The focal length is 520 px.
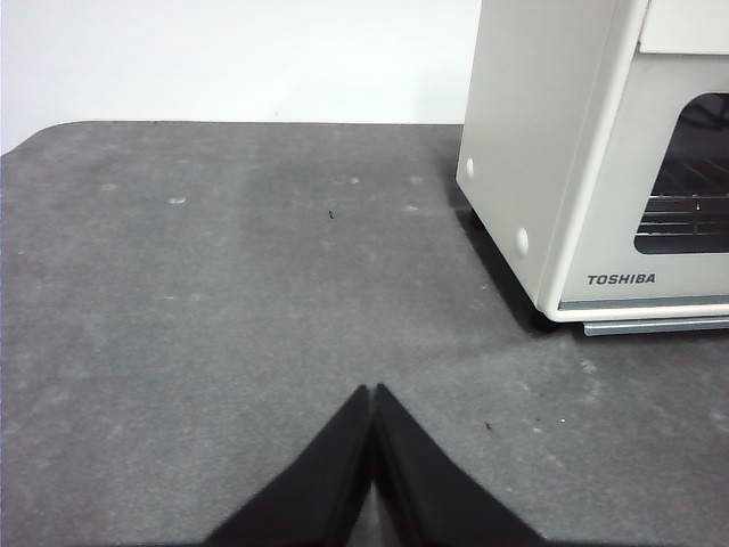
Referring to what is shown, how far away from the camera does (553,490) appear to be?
242mm

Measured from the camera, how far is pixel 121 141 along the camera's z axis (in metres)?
0.60

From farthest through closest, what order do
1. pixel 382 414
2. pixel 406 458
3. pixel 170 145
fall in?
pixel 170 145
pixel 382 414
pixel 406 458

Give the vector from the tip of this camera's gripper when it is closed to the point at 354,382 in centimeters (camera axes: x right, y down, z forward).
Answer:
(-1.1, 3.2, 17.1)

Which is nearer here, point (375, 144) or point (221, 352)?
point (221, 352)

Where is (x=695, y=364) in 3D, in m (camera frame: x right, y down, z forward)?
(0.198, 0.055, 0.320)

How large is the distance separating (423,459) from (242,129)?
0.64 m

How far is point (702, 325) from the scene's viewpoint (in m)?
0.32

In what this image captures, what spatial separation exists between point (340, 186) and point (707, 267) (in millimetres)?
330

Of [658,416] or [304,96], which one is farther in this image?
[304,96]

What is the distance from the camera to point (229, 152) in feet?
1.93

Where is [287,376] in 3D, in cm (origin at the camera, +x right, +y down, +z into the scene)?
(-4.9, 5.8, 29.5)

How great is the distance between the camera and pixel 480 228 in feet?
1.50

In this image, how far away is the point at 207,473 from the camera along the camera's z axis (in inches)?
9.49

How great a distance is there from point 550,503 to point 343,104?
1.855 ft

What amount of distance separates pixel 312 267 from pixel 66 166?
321 mm

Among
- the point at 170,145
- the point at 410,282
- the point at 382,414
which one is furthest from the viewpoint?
the point at 170,145

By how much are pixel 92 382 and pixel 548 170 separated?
10.93 inches

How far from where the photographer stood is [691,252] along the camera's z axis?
0.964 feet

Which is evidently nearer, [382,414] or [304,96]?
[382,414]

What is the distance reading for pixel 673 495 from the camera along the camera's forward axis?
24.2 centimetres

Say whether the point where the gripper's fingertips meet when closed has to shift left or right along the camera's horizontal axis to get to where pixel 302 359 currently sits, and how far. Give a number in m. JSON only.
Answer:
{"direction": "left", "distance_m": 0.043}

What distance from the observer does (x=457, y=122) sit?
2.334 feet

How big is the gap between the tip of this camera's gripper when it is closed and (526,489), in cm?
15.5

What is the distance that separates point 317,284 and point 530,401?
167mm

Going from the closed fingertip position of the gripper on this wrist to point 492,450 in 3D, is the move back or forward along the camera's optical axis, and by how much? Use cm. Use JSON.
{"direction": "forward", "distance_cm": 13.6}

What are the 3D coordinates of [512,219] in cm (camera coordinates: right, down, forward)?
(9.2, -3.6, 34.2)
